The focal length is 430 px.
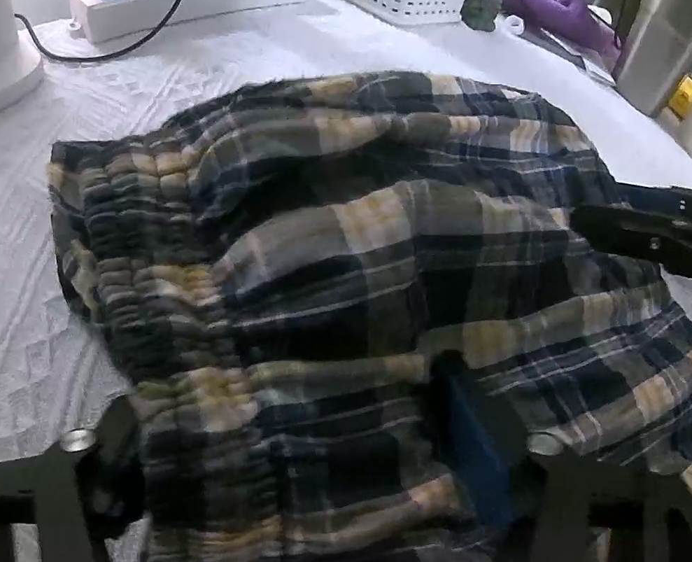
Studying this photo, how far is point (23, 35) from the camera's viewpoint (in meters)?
0.174

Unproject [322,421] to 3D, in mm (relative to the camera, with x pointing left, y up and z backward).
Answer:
(5, -33, -98)

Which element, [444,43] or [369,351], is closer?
[369,351]

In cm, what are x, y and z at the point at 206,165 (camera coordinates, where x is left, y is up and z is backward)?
(4.2, 3.5, -12.2)

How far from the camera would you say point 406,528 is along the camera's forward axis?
3.62 inches

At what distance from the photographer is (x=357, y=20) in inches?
10.99

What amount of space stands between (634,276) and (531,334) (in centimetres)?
7.1

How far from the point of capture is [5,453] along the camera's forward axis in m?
0.085

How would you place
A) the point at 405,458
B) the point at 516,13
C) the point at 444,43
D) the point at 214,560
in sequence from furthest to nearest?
the point at 516,13
the point at 444,43
the point at 405,458
the point at 214,560

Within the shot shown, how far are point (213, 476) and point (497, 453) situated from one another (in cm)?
6.0

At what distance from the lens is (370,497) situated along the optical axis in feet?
0.309

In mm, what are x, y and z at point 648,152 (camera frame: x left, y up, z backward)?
(-253, 98, -278)

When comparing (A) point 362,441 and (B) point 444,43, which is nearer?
(A) point 362,441

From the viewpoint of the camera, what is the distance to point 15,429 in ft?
0.294

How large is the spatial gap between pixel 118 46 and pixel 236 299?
0.199 m

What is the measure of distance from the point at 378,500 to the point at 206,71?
214 mm

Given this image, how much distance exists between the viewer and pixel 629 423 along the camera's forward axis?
0.117 m

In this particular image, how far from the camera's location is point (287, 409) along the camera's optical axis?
0.097 metres

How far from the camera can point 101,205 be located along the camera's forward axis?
115 millimetres

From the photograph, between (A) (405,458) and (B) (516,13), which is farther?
(B) (516,13)

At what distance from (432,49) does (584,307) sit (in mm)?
225

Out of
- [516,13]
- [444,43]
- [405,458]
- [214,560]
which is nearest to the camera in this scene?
[214,560]

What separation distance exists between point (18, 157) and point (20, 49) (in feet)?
0.309
